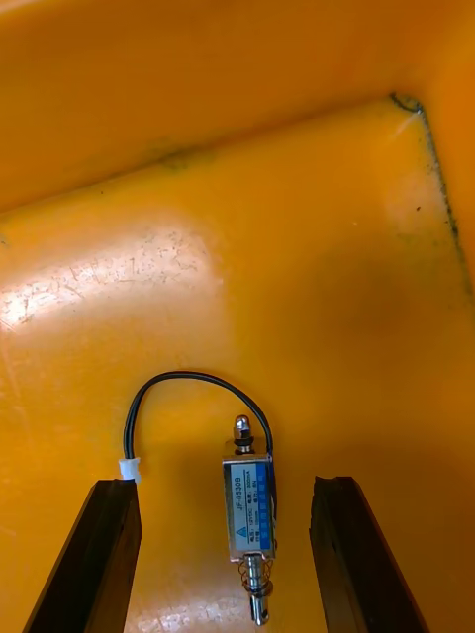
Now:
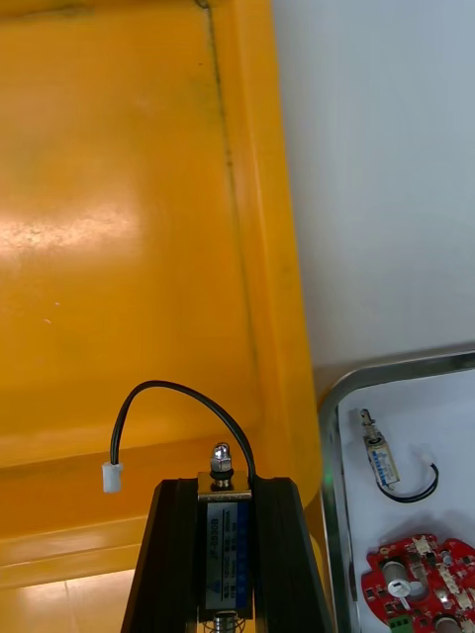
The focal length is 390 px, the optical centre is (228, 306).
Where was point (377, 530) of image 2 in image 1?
out of view
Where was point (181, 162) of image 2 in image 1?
[402, 389]
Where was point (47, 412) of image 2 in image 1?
out of view
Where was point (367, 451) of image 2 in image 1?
out of view
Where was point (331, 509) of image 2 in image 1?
out of view
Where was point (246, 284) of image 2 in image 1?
out of view
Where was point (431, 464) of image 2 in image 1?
out of view
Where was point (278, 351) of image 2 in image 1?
out of view
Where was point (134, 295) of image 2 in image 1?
out of view
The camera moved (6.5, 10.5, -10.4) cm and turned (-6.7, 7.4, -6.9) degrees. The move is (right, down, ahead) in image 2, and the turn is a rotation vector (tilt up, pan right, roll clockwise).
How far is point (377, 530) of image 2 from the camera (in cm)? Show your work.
Same point in image 1: out of view, so can't triangulate
Depth ~ 28.0 cm
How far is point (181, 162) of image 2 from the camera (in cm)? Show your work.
Same point in image 1: (402, 389)
Lens distortion: small
Corrected for the turn = (402, 389) rotated by (6.7, -7.4, 6.9) degrees = (334, 356)
Parallax in y = 356 - 162 = 194 px
Pixels from centre = 356 - 306 = 50 px
Depth = (focal length * move down - pixels from centre * move ahead) / parallax = (390 * 10.5 - 50 * (-10.4)) / 194 = (4095 - (-520)) / 194 = 4615 / 194 = 23.8 cm
